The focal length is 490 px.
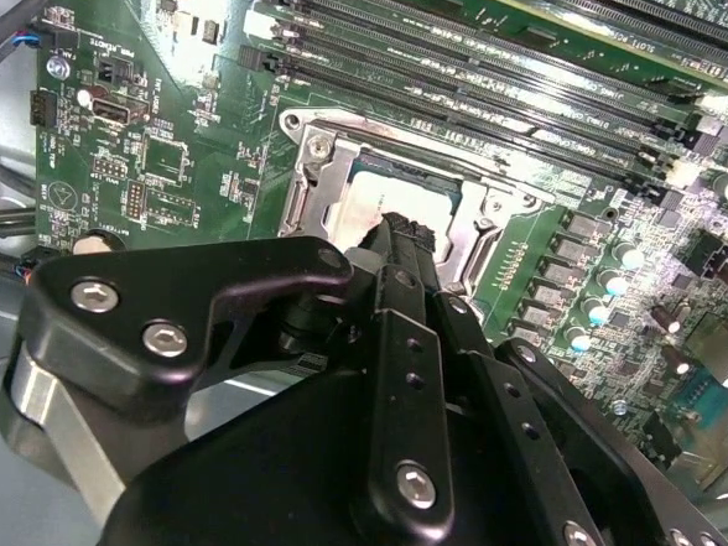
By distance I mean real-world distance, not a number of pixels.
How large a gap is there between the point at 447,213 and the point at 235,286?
115mm

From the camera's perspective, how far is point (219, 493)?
0.057m

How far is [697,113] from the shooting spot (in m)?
0.163

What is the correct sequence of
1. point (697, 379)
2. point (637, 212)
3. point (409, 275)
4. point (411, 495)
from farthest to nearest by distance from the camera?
1. point (697, 379)
2. point (637, 212)
3. point (409, 275)
4. point (411, 495)

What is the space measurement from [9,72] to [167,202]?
0.081 meters

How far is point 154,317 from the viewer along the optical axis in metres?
0.072

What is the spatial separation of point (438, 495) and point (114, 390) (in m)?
0.045

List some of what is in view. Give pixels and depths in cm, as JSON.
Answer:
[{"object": "cpu cover", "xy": [323, 167], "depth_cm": 18.1}]

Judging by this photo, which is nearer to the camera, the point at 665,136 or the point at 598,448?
the point at 598,448

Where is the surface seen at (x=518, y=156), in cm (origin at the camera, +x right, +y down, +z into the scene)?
(5.6, -4.3, 18.0)

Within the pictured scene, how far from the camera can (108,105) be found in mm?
170

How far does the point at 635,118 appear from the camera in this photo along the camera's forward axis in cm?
17.0

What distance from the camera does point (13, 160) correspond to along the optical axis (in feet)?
0.696

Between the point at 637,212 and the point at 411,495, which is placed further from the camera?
the point at 637,212

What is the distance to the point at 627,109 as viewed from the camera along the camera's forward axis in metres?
0.169

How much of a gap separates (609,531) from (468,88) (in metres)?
0.138

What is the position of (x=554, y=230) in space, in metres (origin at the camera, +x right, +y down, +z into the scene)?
(0.074, -0.016, 0.192)

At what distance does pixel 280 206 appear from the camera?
0.642 feet
